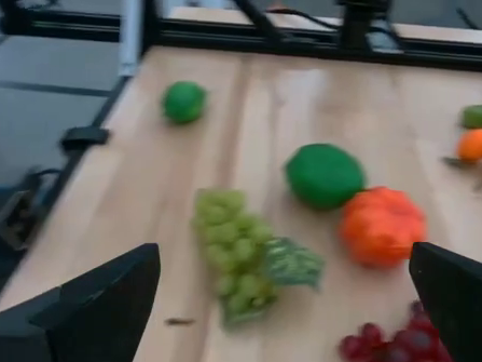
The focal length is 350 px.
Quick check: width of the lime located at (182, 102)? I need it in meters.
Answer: 0.054 m
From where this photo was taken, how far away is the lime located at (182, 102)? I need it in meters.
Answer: 0.444 m
